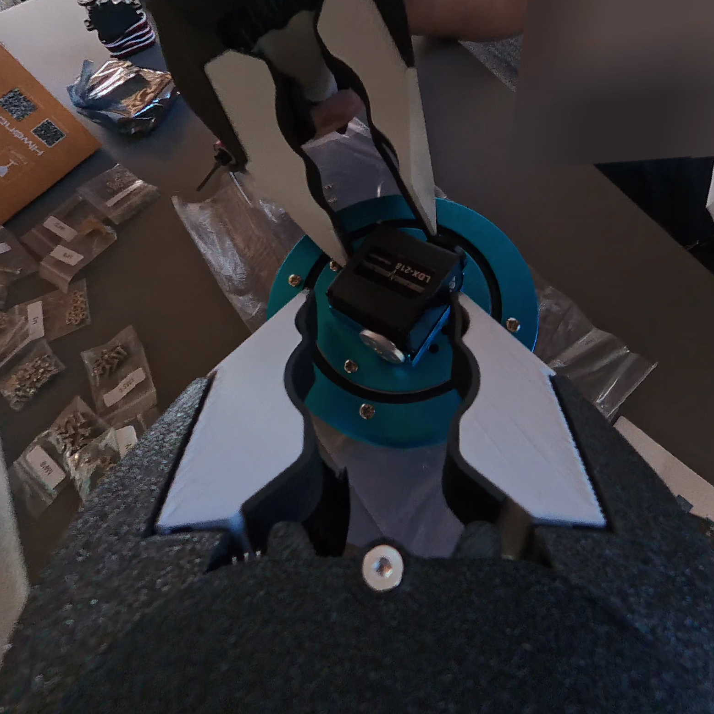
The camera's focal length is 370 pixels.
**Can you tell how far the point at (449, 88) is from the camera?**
The camera sees the point at (449, 88) at a depth of 11.6 inches.

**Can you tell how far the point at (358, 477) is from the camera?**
The camera sees the point at (358, 477) at a depth of 8.5 inches.

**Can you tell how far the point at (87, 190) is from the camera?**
The camera sees the point at (87, 190) at a depth of 12.5 inches.

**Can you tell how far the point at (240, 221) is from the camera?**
The camera sees the point at (240, 221) at a depth of 11.2 inches.

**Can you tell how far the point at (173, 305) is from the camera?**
The camera sees the point at (173, 305) at a depth of 10.7 inches.

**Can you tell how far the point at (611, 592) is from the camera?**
The camera sees the point at (611, 592) at a depth of 2.1 inches.

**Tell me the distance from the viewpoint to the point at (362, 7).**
Looking through the camera, the point at (362, 7) is about 5.1 inches away.

